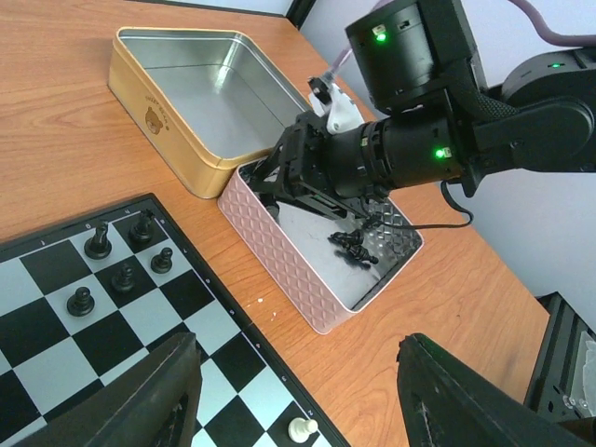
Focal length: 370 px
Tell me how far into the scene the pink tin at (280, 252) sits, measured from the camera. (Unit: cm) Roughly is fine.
33
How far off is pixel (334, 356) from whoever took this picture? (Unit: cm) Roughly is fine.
33
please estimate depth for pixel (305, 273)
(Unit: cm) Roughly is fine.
32
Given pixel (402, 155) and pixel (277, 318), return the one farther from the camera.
pixel (277, 318)
